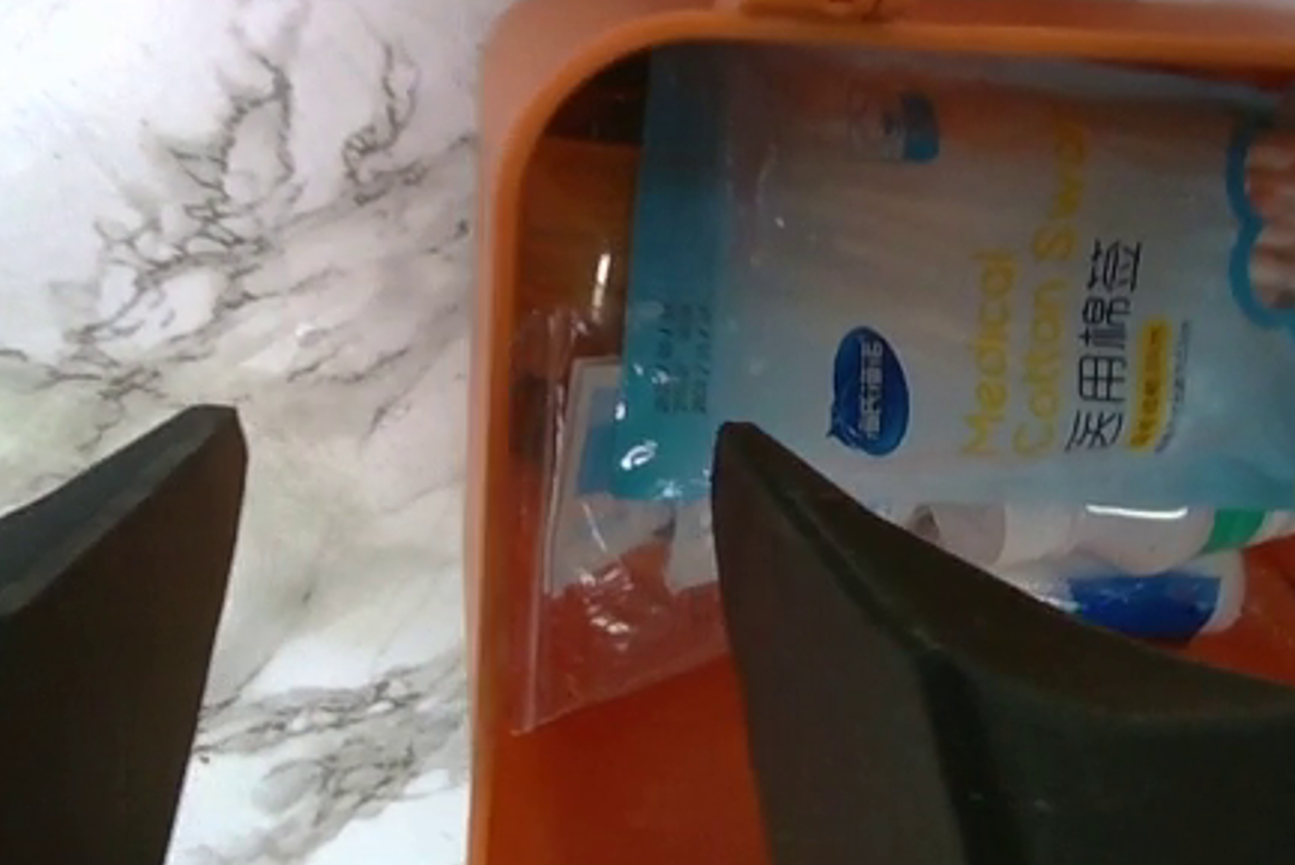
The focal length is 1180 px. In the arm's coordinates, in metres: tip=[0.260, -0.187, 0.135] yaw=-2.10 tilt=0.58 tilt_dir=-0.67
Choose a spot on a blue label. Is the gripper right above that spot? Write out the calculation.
Blue label: pixel (871, 381)
Where the gripper would land: (440, 224)
Offset right in the picture ≈ 0.079 m
Offset up in the picture ≈ -0.019 m
Picture right, in the arm's axes = (cos(yaw), sin(yaw)) = (cos(-2.10), sin(-2.10)) = (-0.505, -0.863)
Picture up, in the arm's axes = (-sin(yaw), cos(yaw)) = (0.863, -0.505)
Move = offset right * picture right + offset up * picture up = 0.079 * (-0.505, -0.863) + (-0.019) * (0.863, -0.505) = (-0.056, -0.059) m
Goal = tip + move = (0.260, -0.187) + (-0.056, -0.059) = (0.204, -0.246) m
Length of the move = sqrt((-0.056)^2 + (-0.059)^2) = 0.081 m
Lined up (within 0.02 m)? 0.081 >= 0.02, so no
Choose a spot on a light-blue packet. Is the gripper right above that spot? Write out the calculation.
Light-blue packet: pixel (991, 282)
Where the gripper would land: (440, 224)
Offset right in the picture ≈ 0.102 m
Offset up in the picture ≈ 0.000 m
Picture right, in the arm's axes = (cos(yaw), sin(yaw)) = (cos(-2.10), sin(-2.10)) = (-0.505, -0.863)
Picture up, in the arm's axes = (-sin(yaw), cos(yaw)) = (0.863, -0.505)
Move = offset right * picture right + offset up * picture up = 0.102 * (-0.505, -0.863) + 0.000 * (0.863, -0.505) = (-0.052, -0.088) m
Goal = tip + move = (0.260, -0.187) + (-0.052, -0.088) = (0.208, -0.275) m
Length of the move = sqrt((-0.052)^2 + (-0.088)^2) = 0.102 m
Lined up (within 0.02 m)? 0.102 >= 0.02, so no
